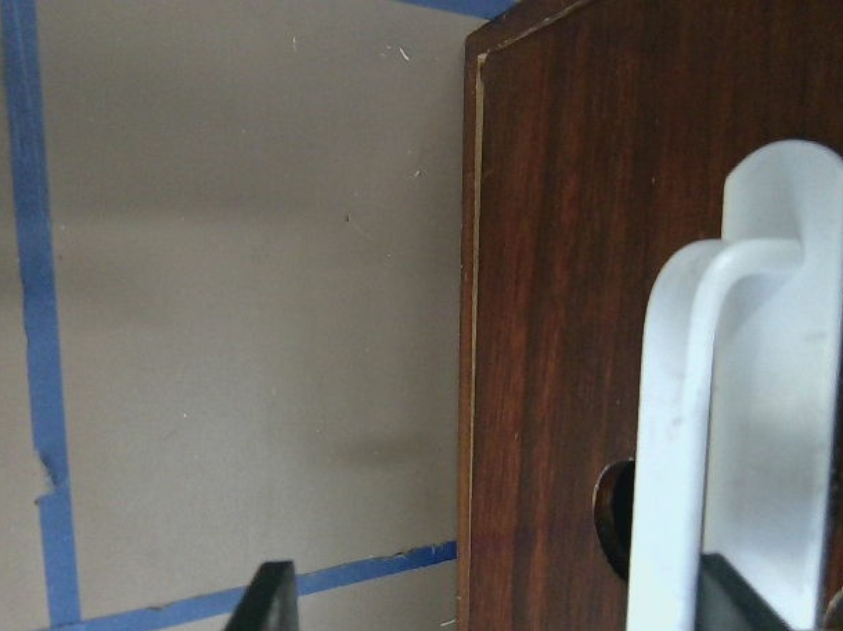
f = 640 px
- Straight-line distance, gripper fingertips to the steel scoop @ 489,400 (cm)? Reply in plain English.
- This image doesn't seem to have a steel scoop in it.
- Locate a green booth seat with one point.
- I can't see the green booth seat here.
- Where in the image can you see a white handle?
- 688,415
